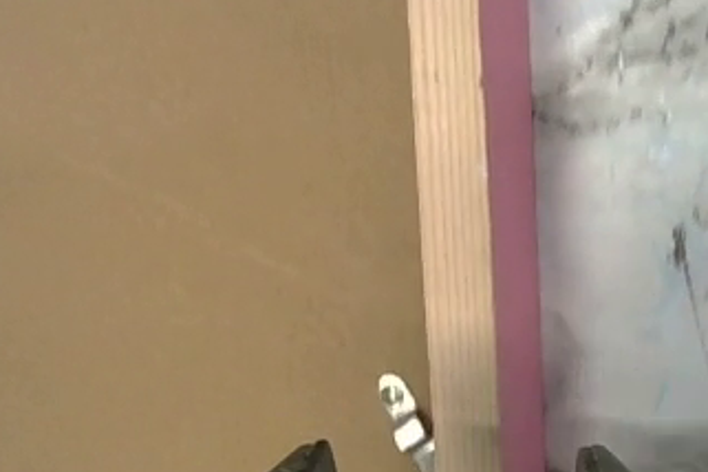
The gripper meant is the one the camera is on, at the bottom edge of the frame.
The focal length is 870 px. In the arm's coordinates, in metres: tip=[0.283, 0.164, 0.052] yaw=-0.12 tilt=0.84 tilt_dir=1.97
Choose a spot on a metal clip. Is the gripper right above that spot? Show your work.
Metal clip: pixel (413, 435)
Going straight down, the gripper lands at: (514, 433)
Gap right in the picture ≈ -0.027 m
Gap up in the picture ≈ -0.005 m
Picture right, in the arm's axes = (cos(yaw), sin(yaw)) = (cos(-0.12), sin(-0.12)) = (0.993, -0.120)
Picture up, in the arm's axes = (-sin(yaw), cos(yaw)) = (0.120, 0.993)
Move = gap right × picture right + gap up × picture up = -0.027 × (0.993, -0.120) + (-0.005) × (0.120, 0.993) = (-0.027, -0.002) m
New position = tip + move = (0.283, 0.164) + (-0.027, -0.002) = (0.256, 0.162) m
Distance to move = √((-0.027)² + (-0.002)²) = 0.027 m
Lined up (within 0.02 m)? 0.027 ≥ 0.02, so no
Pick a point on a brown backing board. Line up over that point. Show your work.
Brown backing board: pixel (98, 230)
Going straight down, the gripper lands at: (514, 433)
Gap right in the picture ≈ -0.124 m
Gap up in the picture ≈ 0.039 m
Picture right, in the arm's axes = (cos(yaw), sin(yaw)) = (cos(-0.12), sin(-0.12)) = (0.993, -0.120)
Picture up, in the arm's axes = (-sin(yaw), cos(yaw)) = (0.120, 0.993)
Move = gap right × picture right + gap up × picture up = -0.124 × (0.993, -0.120) + 0.039 × (0.120, 0.993) = (-0.118, 0.054) m
New position = tip + move = (0.283, 0.164) + (-0.118, 0.054) = (0.165, 0.218) m
Distance to move = √((-0.118)² + 0.054²) = 0.130 m
Lined up already (within 0.02 m)? 0.130 ≥ 0.02, so no
